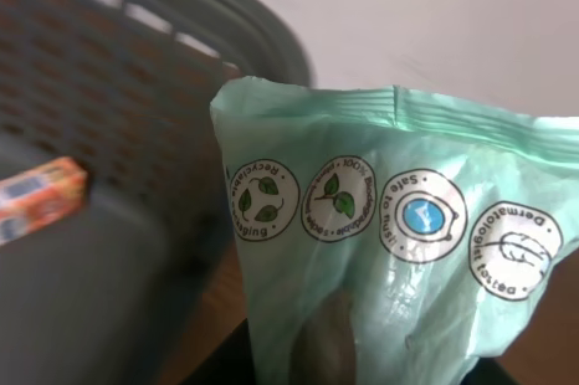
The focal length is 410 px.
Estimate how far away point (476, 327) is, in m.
0.063
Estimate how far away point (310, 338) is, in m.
0.067
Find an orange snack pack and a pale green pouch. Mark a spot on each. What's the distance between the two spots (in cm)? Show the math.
Orange snack pack: at (14, 205), depth ≈ 31.6 cm
Pale green pouch: at (418, 196), depth ≈ 7.1 cm
Difference across the image ≈ 27.5 cm
Depth difference = 31.6 - 7.1 = 24.5 cm
Distance = sqrt(difference across the image^2 + depth difference^2) = sqrt(27.5^2 + 24.5^2) = 36.8 cm
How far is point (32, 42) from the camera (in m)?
0.286
